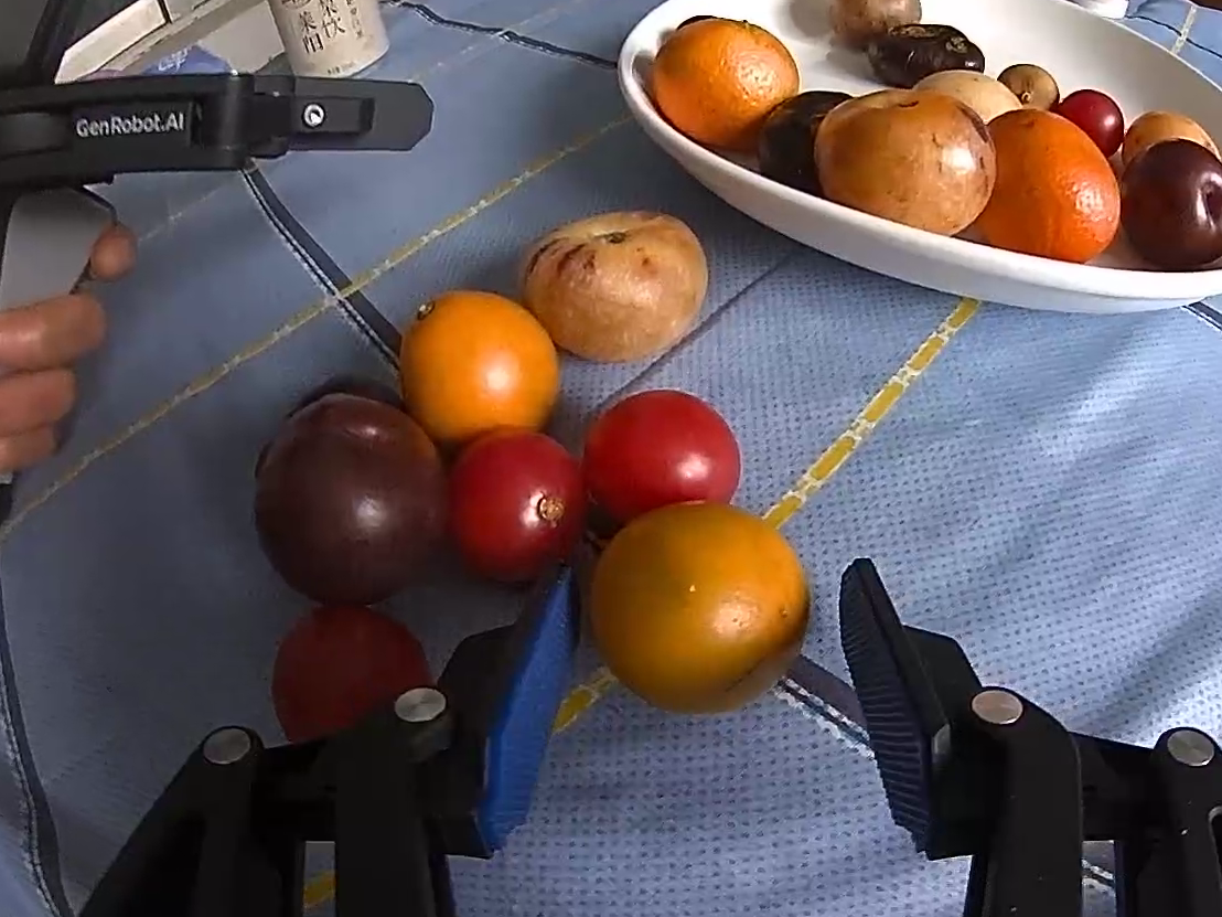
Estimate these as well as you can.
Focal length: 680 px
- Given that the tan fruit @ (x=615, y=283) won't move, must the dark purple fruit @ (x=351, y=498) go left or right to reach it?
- right
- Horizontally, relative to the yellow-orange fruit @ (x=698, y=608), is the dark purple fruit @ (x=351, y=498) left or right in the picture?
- left
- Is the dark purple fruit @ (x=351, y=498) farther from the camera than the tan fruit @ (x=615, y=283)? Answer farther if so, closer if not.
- closer
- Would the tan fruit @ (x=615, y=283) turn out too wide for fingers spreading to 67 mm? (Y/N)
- N
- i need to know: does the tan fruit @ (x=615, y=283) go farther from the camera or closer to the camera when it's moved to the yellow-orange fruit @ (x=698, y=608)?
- closer
